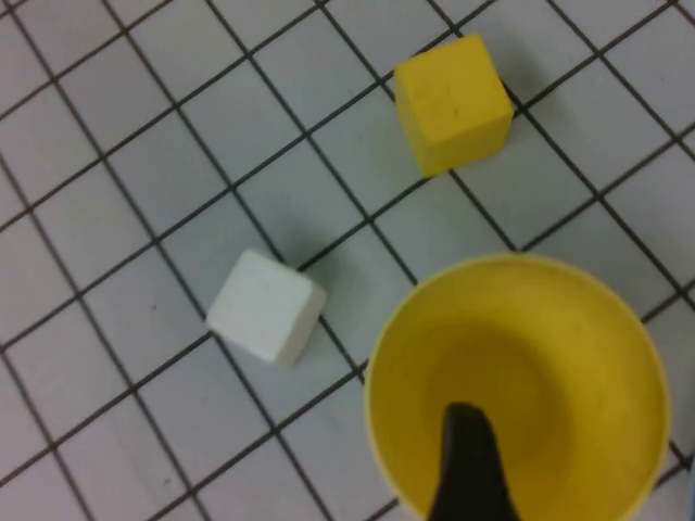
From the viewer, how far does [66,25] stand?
315mm

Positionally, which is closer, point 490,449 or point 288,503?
point 490,449

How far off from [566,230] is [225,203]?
143mm

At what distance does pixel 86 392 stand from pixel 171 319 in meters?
0.04

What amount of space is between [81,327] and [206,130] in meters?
0.10

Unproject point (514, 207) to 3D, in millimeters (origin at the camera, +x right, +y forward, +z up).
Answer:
(72, 270, 25)

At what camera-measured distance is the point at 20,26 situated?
1.043ft

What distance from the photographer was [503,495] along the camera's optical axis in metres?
0.08

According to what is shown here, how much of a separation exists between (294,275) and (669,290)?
5.69 inches

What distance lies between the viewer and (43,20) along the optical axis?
0.32m

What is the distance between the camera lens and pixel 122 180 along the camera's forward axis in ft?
0.96

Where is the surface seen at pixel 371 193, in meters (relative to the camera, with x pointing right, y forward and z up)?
(0.014, 0.279, 0.032)

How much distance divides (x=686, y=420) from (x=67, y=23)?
0.32m

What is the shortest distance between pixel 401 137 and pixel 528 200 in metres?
0.06

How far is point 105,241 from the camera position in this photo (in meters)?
0.29

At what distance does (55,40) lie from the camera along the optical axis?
315 millimetres

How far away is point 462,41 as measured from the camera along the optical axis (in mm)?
243

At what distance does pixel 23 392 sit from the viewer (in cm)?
27.8

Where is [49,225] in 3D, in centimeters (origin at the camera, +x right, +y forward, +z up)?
(-12.9, 29.4, 1.9)

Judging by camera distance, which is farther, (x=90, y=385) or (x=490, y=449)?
(x=90, y=385)

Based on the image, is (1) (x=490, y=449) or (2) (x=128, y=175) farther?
(2) (x=128, y=175)
